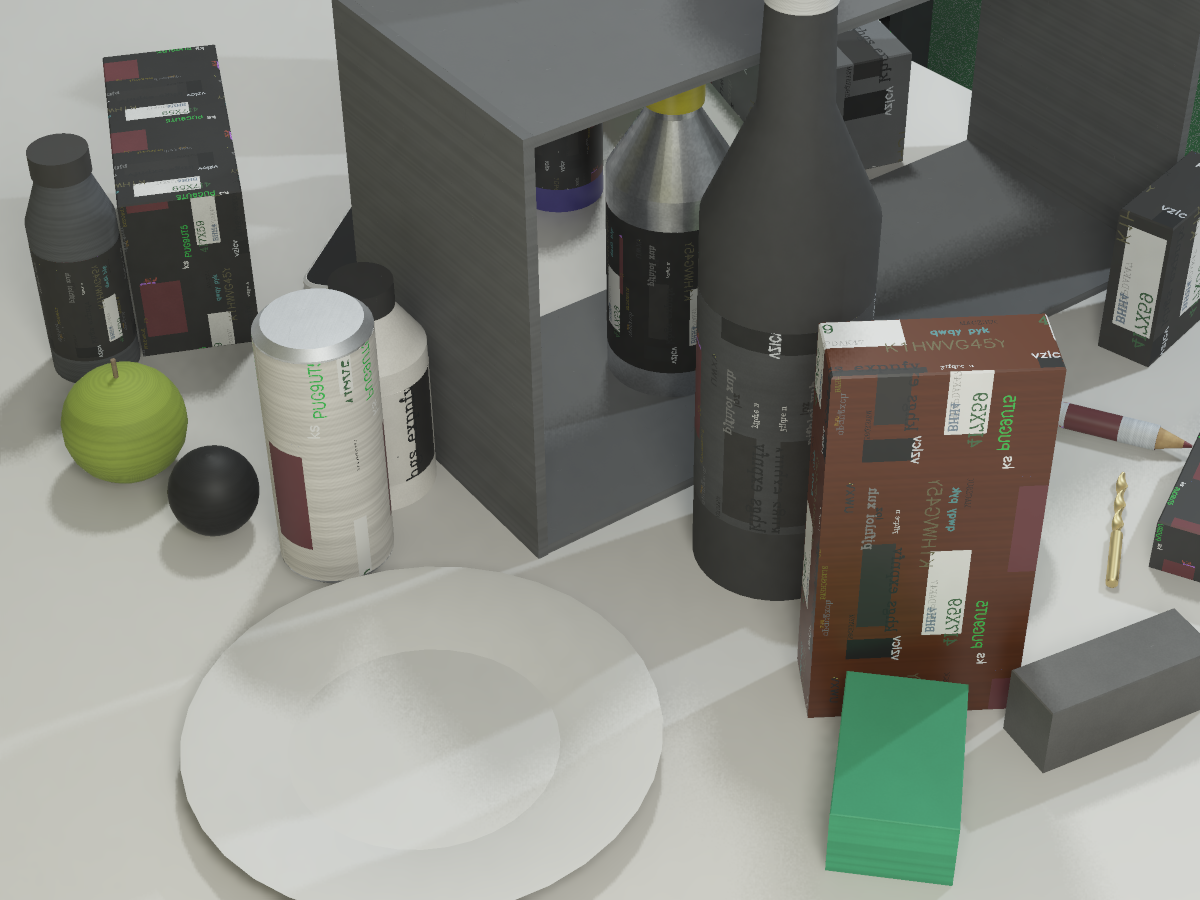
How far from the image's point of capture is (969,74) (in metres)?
2.87

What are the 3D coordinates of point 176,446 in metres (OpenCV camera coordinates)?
(-0.204, -0.002, 1.060)

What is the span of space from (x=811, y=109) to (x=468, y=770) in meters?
0.31

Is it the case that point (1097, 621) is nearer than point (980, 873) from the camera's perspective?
No

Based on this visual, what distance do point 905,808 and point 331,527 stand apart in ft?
0.96

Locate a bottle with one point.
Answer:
(77, 259)

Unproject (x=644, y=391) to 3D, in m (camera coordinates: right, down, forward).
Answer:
(0.023, -0.030, 1.116)

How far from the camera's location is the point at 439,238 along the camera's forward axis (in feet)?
3.24

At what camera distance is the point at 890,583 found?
2.951 feet

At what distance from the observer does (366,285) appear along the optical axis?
100.2 centimetres

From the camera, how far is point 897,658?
927mm

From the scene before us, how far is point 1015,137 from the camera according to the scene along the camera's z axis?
126.8cm

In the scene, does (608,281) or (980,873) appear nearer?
(980,873)

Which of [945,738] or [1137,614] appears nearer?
[945,738]

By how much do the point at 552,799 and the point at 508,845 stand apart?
0.104ft

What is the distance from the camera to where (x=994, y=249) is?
121.5 centimetres

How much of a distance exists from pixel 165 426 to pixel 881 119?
1.532 feet

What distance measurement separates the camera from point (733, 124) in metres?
1.33
